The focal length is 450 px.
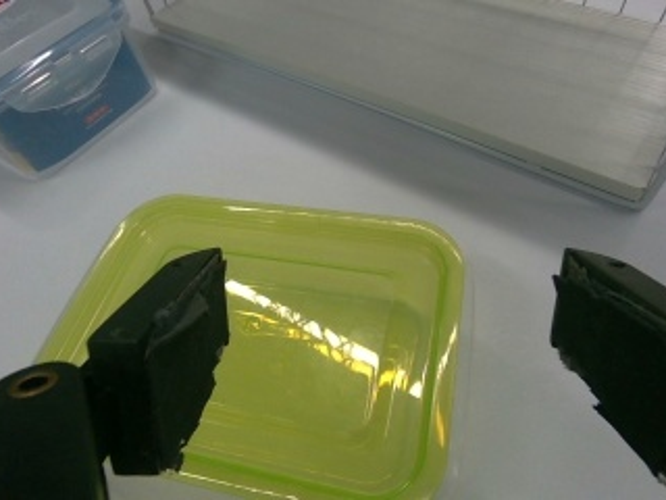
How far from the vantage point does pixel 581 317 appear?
0.084m

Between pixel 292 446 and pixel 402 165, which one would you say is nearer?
pixel 292 446

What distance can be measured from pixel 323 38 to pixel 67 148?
7.64 inches

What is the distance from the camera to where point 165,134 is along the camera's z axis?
0.317 meters

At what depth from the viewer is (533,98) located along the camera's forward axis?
27.1 cm

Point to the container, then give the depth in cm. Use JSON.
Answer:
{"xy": [306, 344], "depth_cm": 21.3}

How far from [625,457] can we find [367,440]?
10.1 centimetres

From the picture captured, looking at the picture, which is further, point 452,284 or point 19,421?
point 452,284

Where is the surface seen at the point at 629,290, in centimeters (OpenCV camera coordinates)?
(5.1, 0.7, 7.5)

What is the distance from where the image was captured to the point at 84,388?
64 millimetres

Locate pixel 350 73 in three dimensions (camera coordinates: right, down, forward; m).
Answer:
(0.012, -0.120, 0.309)

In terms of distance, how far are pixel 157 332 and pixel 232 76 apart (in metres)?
0.315

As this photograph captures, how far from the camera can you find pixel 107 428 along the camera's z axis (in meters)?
0.069

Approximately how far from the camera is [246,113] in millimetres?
318

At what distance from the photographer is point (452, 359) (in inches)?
6.00

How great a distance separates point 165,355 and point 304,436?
13.7 centimetres

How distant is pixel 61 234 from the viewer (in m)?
0.276

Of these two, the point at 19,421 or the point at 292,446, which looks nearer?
the point at 19,421

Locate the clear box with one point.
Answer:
(26,63)
